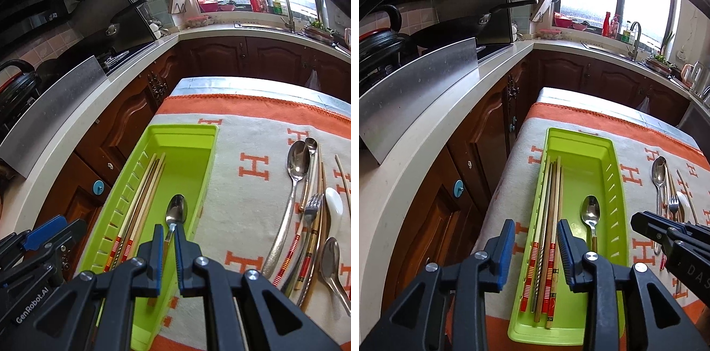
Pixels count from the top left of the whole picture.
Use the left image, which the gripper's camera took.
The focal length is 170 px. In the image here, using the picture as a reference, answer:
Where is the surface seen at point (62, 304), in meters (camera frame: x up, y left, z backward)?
(-0.053, 0.046, -0.040)

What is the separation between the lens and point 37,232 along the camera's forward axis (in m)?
0.11

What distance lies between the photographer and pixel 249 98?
0.32m

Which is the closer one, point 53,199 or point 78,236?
point 78,236

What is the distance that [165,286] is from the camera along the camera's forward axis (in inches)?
6.50

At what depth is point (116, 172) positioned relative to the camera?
0.44m

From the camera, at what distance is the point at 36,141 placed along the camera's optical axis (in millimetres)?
240

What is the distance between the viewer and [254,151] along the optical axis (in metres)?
0.24

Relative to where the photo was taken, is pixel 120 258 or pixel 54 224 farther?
pixel 120 258

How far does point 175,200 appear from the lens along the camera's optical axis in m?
0.21

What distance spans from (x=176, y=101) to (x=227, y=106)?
0.418 feet

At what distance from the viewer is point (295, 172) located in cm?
19.3

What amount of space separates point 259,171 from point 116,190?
20.4 centimetres

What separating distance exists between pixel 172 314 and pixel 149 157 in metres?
0.24

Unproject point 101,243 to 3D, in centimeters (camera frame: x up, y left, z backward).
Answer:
(-8.9, 9.7, -18.6)

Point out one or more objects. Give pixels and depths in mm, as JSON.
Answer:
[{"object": "wooden-handled spoon", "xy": [176, 209], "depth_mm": 203}, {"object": "green tray", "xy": [189, 135], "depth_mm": 257}]

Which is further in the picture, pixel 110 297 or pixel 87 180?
pixel 87 180

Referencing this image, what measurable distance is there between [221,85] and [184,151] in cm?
26.1
